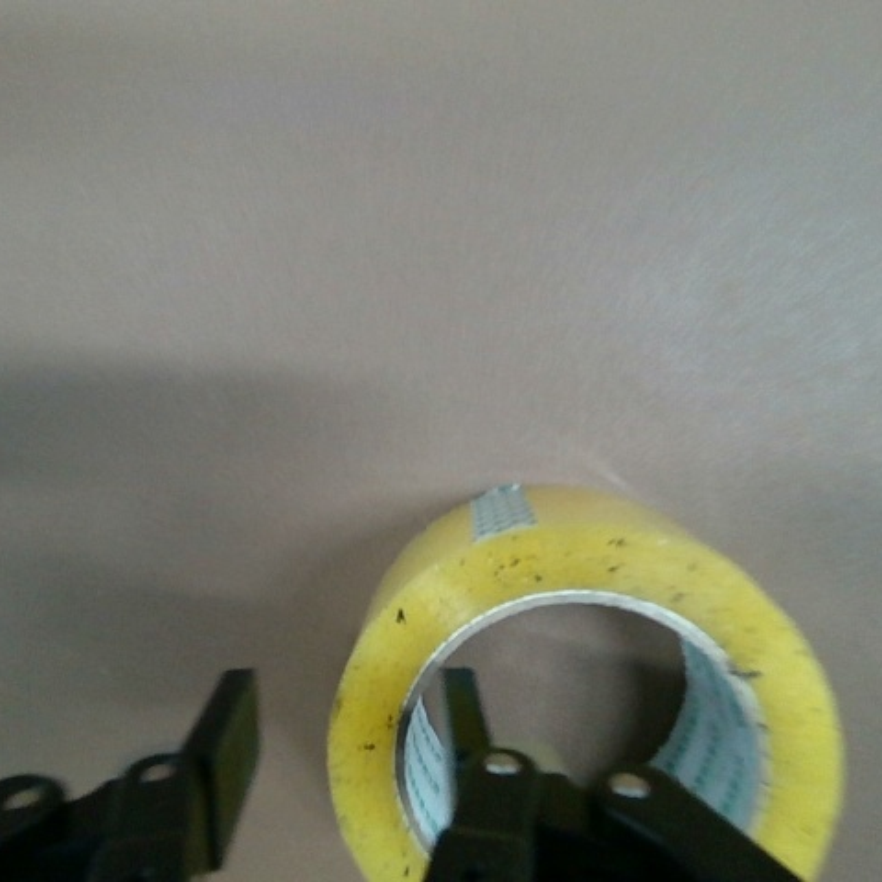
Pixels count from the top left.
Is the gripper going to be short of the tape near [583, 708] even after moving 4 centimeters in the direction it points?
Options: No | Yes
No
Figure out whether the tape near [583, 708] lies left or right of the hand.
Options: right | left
right
